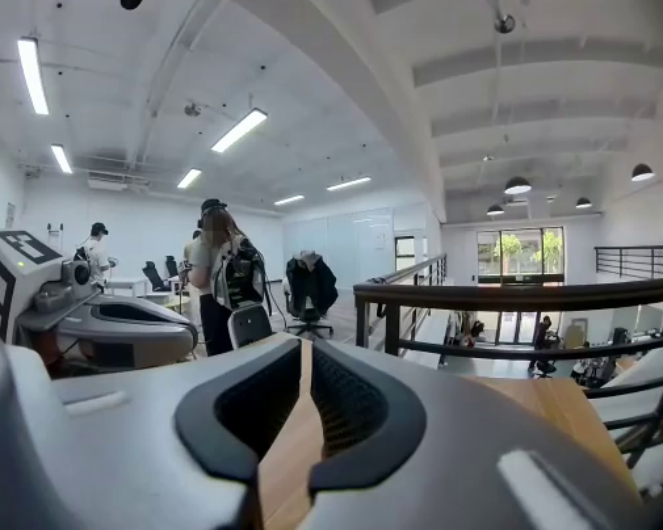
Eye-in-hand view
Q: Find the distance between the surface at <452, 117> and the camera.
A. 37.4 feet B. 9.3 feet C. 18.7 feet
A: B
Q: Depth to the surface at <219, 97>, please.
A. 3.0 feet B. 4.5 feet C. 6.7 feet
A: C
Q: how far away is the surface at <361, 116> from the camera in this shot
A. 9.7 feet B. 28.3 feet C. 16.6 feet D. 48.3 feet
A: A
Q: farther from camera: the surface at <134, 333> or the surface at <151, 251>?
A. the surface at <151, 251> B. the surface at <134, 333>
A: A
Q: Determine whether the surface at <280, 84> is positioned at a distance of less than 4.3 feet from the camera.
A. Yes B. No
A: B
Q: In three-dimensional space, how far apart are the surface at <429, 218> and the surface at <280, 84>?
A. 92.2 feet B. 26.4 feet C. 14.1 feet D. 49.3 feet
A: C
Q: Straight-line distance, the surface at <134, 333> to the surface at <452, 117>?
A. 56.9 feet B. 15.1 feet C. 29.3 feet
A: B
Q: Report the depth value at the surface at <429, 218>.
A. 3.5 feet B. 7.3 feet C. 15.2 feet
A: C
